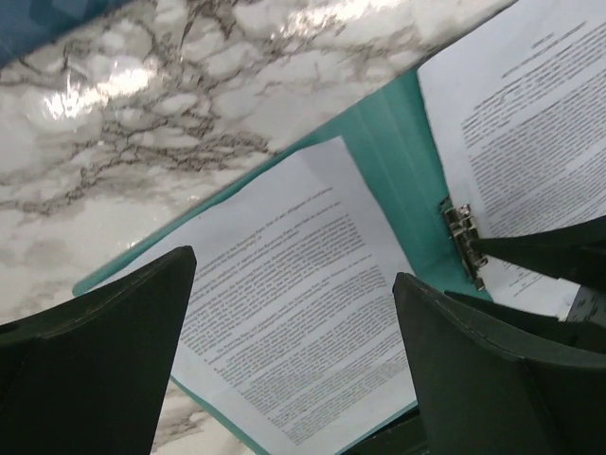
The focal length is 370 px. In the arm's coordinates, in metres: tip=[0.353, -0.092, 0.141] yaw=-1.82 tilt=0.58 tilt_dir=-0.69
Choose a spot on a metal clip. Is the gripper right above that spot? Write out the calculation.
Metal clip: at (459, 220)
Going straight down, the gripper lands at: (248, 199)
Gap right in the picture ≈ 0.175 m
Gap up in the picture ≈ -0.030 m
Picture right, in the arm's axes = (cos(yaw), sin(yaw)) = (cos(-1.82), sin(-1.82)) = (-0.247, -0.969)
Picture up, in the arm's axes = (-sin(yaw), cos(yaw)) = (0.969, -0.247)
Move = gap right * picture right + gap up * picture up = 0.175 * (-0.247, -0.969) + (-0.030) * (0.969, -0.247) = (-0.072, -0.162) m
Goal = tip + move = (0.353, -0.092) + (-0.072, -0.162) = (0.281, -0.254) m
Distance to move = sqrt((-0.072)^2 + (-0.162)^2) = 0.177 m
Lined up (within 0.02 m)? 0.177 >= 0.02, so no
